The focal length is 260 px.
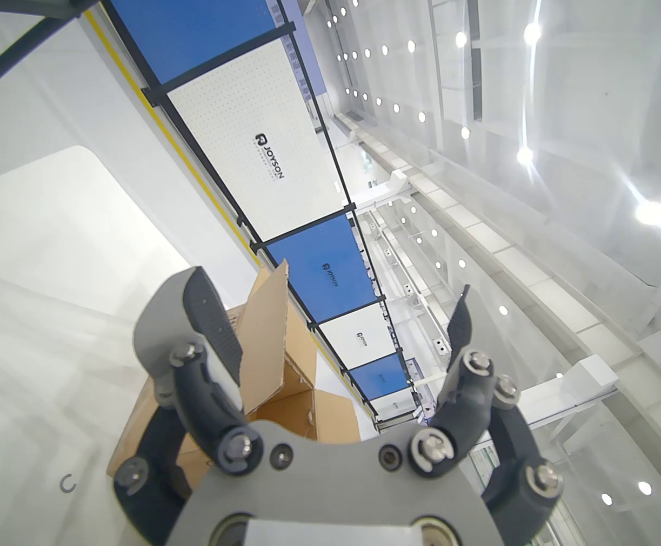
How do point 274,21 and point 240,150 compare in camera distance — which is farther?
point 240,150

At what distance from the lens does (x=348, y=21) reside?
19.944ft

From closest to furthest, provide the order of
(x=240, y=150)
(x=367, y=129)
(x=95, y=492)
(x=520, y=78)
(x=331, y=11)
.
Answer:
(x=95, y=492) → (x=240, y=150) → (x=520, y=78) → (x=331, y=11) → (x=367, y=129)

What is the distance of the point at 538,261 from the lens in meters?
4.96

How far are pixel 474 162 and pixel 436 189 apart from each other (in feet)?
4.74

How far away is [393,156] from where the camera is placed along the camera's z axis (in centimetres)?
734.9

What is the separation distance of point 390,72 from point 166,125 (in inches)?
229.57

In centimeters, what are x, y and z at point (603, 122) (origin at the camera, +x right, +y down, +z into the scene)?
(322.9, -179.1, 267.5)

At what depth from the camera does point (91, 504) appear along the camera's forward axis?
26.1cm

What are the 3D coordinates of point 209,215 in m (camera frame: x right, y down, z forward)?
(-1.043, -0.502, 2.232)

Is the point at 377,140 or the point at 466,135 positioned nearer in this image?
the point at 466,135

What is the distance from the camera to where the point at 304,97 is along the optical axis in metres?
2.11

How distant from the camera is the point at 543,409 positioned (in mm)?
4572

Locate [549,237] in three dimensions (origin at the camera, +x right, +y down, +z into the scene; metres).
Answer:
(3.963, -0.637, 4.455)

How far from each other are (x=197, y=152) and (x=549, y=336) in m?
6.61

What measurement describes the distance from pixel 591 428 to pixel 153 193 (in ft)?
26.43

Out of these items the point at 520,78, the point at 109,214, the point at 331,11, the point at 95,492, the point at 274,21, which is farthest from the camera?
the point at 331,11

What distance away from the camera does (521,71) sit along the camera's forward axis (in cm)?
332.2

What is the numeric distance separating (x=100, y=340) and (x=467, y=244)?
7.14 meters

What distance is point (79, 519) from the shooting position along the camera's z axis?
24.3cm

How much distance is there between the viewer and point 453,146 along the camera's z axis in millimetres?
5505

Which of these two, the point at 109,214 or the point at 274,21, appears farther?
the point at 274,21

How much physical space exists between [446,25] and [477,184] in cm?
293.3
